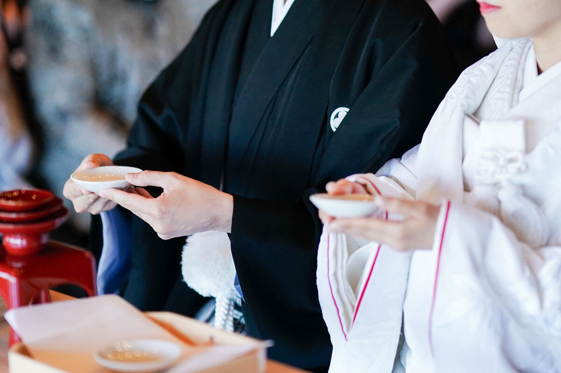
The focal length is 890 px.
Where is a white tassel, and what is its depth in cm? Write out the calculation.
Position in the image: (211, 273)
Opposite edges: (199, 233), (229, 330)
Size in pixels = sqrt((229 - 199)^2 + (330 - 233)^2) = 102 px
Real size: about 14.9 cm
Depth = focal length * real size / size in pixels = 890 * 14.9 / 102 = 130.0 cm
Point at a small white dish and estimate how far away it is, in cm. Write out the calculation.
Position in the image: (103, 177)
Opposite edges: (72, 180), (141, 170)
Size in pixels = sqrt((141 - 72)^2 + (180 - 170)^2) = 70 px
Real size: about 8.8 cm
Depth = focal length * real size / size in pixels = 890 * 8.8 / 70 = 111.9 cm
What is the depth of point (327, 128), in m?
1.293
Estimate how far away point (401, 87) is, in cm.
120.5
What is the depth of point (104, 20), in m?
1.613
